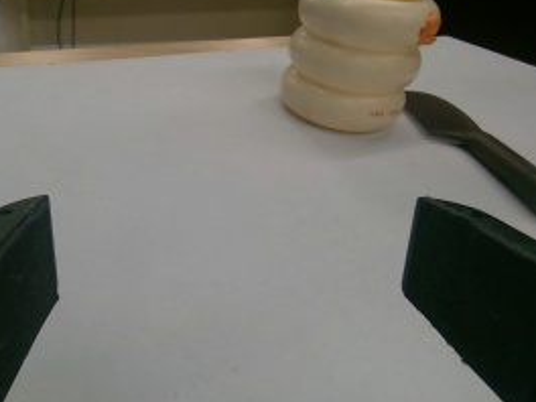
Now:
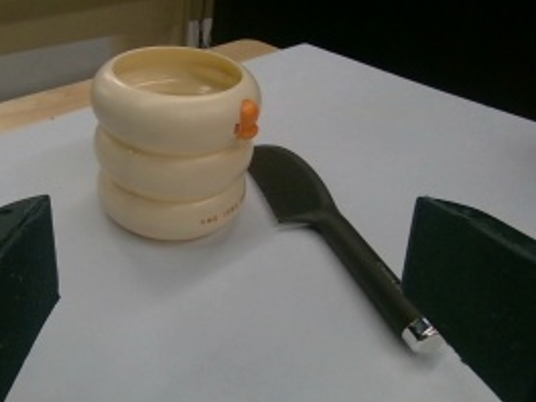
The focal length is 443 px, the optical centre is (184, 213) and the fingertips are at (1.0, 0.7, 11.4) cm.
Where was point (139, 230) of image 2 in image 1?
[313, 117]
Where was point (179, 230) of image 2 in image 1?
[349, 119]
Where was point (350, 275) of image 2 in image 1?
[491, 175]
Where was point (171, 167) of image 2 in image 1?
[357, 61]
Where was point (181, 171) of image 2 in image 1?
[364, 66]
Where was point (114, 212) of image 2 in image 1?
[293, 101]
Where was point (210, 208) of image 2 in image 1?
[379, 104]
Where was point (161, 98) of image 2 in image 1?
out of view
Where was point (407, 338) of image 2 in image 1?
out of view
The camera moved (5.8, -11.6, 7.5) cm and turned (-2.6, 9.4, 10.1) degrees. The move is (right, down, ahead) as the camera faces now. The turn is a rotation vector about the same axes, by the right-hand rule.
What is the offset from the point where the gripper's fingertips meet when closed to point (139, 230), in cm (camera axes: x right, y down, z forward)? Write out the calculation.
Same point in image 1: (313, 117)
Lens distortion: small
Without the rotation = (313, 117) rotated by (2.6, -9.4, -10.1) degrees = (219, 84)
Disparity in y = 84 - 230 = -146 px
Pixels from centre = 84 - 213 = -129 px
Depth = (focal length * move down - pixels from centre * move ahead) / disparity = (443 * (-11.6) - (-129) * 7.5) / (-146) = (-5138.8 - (-967.5)) / (-146) = -4171.3 / (-146) = 28.6 cm
Right of the camera = (x - centre x) * depth / focal length = (139 - 184) * 28.6 / 443 = -2.9 cm
Down from the camera = (y - centre y) * depth / focal length = (230 - 213) * 28.6 / 443 = 1.1 cm
From the fingertips = (right, down, depth) - fingertips = (-2.9, 1.1, 28.6) - (1.0, 0.7, 11.4) = (-3.9, 0.4, 17.2) cm
Would the fingertips close on that exact spot? no
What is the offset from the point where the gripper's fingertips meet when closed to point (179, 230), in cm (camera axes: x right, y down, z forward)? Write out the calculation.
Same point in image 1: (349, 119)
Lens distortion: small
Without the rotation = (349, 119) rotated by (2.6, -9.4, -10.1) degrees = (252, 82)
Disparity in y = 82 - 230 = -148 px
Pixels from centre = 82 - 213 = -131 px
Depth = (focal length * move down - pixels from centre * move ahead) / disparity = (443 * (-11.6) - (-131) * 7.5) / (-148) = (-5138.8 - (-982.5)) / (-148) = -4156.3 / (-148) = 28.1 cm
Right of the camera = (x - centre x) * depth / focal length = (179 - 184) * 28.1 / 443 = -0.3 cm
Down from the camera = (y - centre y) * depth / focal length = (230 - 213) * 28.1 / 443 = 1.1 cm
From the fingertips = (right, down, depth) - fingertips = (-0.3, 1.1, 28.1) - (1.0, 0.7, 11.4) = (-1.3, 0.4, 16.7) cm
Would the fingertips close on that exact spot? no
